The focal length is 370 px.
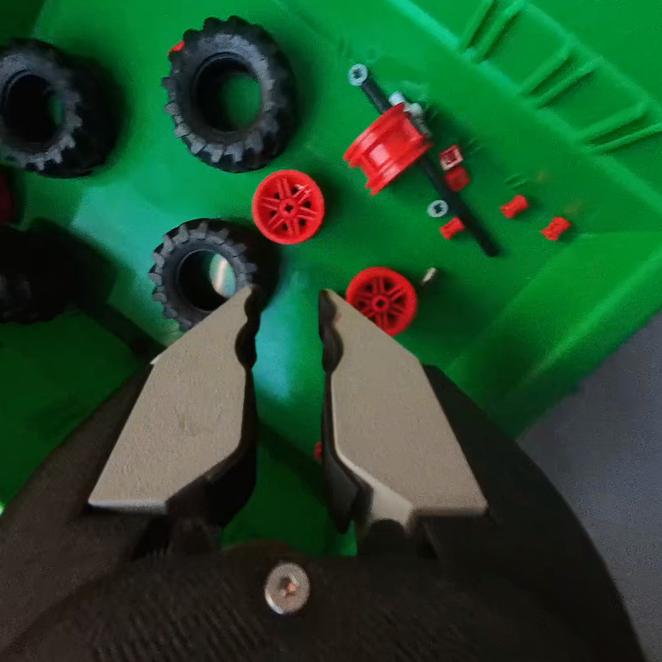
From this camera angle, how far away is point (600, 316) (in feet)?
0.46

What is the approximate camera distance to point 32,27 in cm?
16.1

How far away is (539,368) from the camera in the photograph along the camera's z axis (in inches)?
5.76

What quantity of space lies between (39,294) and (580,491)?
283 mm

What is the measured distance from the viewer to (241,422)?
7.7 cm

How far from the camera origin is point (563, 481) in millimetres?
209

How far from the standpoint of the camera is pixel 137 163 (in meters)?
0.18

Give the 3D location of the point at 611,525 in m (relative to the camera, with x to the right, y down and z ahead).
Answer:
(0.143, 0.101, 0.214)

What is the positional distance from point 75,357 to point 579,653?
19.9 cm

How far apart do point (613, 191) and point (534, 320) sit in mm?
53

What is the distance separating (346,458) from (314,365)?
128mm

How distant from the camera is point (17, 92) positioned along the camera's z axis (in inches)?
6.08

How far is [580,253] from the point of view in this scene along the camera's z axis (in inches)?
6.64

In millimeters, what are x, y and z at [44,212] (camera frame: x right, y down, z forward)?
(-155, -63, 184)

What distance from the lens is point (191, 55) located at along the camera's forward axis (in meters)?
0.14

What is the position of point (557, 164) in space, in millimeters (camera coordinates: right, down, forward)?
(79, -59, 143)

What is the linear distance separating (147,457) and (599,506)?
0.23 metres
